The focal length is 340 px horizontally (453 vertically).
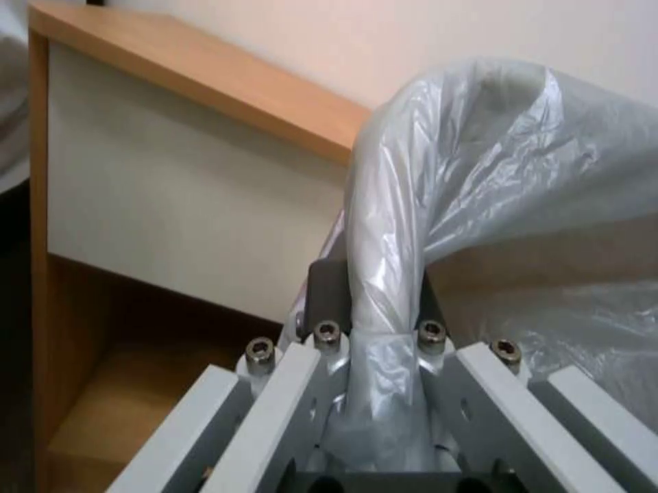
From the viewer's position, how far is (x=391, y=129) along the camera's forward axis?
0.12m

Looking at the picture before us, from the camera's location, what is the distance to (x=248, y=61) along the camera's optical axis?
451mm

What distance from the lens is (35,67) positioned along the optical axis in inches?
9.60

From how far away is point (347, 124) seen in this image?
361 mm

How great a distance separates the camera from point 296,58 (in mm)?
554

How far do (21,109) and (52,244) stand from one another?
0.12 meters

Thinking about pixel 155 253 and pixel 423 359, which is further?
pixel 155 253

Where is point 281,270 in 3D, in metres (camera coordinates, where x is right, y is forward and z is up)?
(-0.046, 0.322, -0.017)

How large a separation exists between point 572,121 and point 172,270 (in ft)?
1.02

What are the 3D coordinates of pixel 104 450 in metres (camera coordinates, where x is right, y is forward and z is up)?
(-0.282, 0.415, -0.191)

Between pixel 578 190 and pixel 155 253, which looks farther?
pixel 155 253

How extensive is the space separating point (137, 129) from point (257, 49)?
32.6 cm

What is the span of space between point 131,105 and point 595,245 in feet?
1.03

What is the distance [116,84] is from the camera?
0.25m

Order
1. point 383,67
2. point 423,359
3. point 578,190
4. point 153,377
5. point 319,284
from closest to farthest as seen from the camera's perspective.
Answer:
point 423,359 → point 319,284 → point 578,190 → point 153,377 → point 383,67

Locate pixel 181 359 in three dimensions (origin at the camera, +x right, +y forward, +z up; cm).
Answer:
(-24.3, 54.5, -13.9)

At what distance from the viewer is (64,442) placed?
405 mm

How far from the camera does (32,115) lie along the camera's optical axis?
258 mm

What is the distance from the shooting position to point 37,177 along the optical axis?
10.87 inches

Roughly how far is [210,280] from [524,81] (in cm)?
27.9

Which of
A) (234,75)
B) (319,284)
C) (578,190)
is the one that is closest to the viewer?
(319,284)

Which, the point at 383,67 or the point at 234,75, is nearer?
the point at 234,75

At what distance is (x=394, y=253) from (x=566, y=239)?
0.11 m
